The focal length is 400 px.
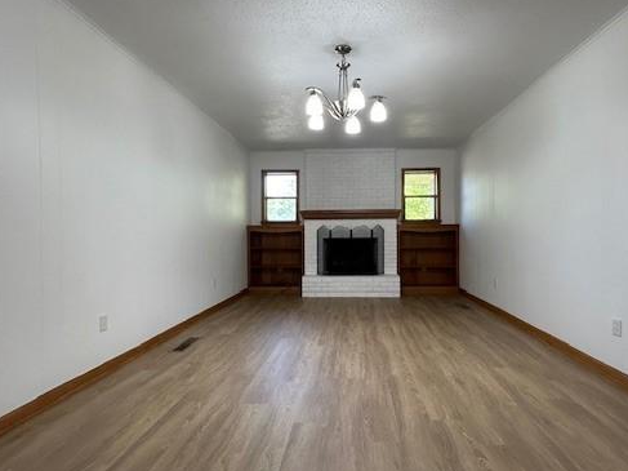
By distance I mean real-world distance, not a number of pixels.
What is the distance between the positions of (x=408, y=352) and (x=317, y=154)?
4.97 m

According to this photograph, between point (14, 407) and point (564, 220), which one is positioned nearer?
point (14, 407)

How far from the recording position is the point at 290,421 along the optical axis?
7.16 feet

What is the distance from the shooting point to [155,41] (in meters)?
3.28

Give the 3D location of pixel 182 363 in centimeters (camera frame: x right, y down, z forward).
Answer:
(-106, 104, 331)

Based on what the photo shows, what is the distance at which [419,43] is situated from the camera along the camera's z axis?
313 cm

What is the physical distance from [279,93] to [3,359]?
11.0ft

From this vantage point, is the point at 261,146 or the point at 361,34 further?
the point at 261,146

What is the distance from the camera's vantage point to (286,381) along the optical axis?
2815mm

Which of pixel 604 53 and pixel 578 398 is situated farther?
pixel 604 53

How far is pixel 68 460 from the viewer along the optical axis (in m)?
1.88

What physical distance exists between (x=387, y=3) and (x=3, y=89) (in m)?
2.29

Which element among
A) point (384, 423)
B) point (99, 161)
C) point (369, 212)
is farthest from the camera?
point (369, 212)

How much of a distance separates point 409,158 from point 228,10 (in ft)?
17.4

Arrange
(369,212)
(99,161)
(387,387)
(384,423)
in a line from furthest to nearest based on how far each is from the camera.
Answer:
(369,212), (99,161), (387,387), (384,423)

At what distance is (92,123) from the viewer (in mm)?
3030

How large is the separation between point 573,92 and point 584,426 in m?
2.67

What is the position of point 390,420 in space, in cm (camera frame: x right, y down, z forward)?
(43, 102, 215)

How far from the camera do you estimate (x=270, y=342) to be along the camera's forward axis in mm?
3930

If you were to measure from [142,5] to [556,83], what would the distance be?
346cm

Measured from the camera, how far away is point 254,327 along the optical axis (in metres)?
4.65

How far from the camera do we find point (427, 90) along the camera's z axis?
14.0 feet

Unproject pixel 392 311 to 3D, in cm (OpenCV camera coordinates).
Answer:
(113, 108, 552)
